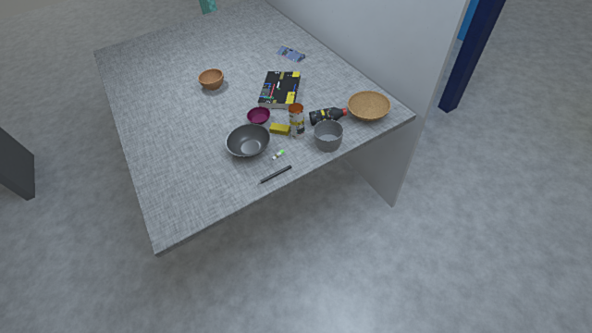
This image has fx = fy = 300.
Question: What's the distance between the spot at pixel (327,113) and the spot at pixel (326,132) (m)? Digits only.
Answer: 0.073

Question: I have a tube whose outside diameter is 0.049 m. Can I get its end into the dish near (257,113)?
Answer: Yes

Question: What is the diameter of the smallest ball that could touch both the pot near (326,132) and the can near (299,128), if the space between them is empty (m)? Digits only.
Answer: 0.042

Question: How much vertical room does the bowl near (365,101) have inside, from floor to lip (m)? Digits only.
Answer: 0.045

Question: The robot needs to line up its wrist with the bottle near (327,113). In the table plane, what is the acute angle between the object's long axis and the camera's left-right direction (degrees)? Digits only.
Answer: 12

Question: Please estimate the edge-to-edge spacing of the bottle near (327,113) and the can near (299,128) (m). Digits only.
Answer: 0.034

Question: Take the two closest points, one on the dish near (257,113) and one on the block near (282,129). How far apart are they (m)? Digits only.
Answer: 0.024

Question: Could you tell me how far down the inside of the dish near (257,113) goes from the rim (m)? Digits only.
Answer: 0.023

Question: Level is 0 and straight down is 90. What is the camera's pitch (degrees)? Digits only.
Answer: 52

